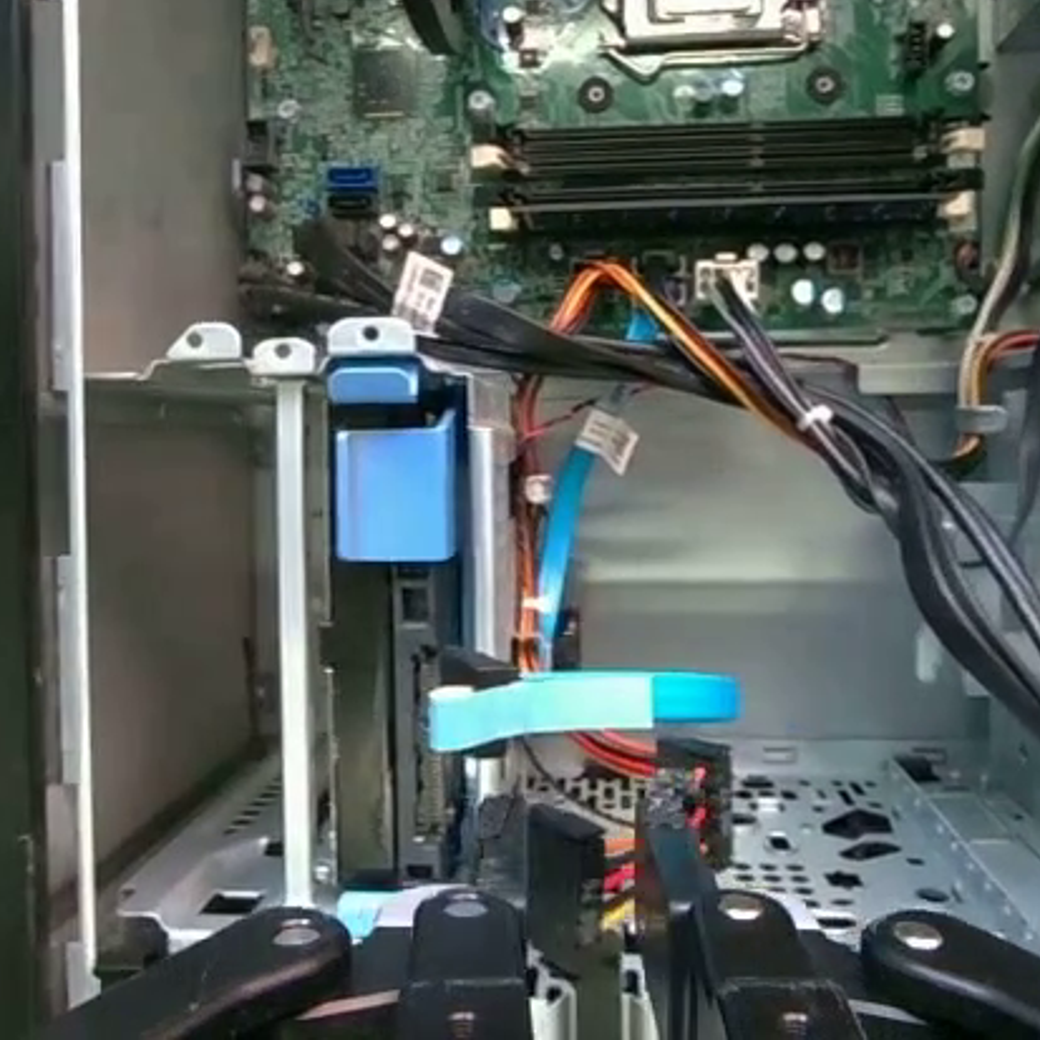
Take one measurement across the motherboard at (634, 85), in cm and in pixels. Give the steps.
Actual size: about 24.4 cm
Endpoints: (250, 85), (980, 85)
Apparent size = 980 - 250 = 730 px
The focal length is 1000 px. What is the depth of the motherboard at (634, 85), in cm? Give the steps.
Distance = focal length * actual size / apparent size = 1000 * 24.4 / 730 = 33.4 cm
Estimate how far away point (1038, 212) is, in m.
0.327
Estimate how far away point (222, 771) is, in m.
0.310
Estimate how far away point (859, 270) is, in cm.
32.3
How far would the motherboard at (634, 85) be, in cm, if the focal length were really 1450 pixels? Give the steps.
Distance = focal length * actual size / apparent size = 1450 * 24.4 / 730 = 48.5 cm
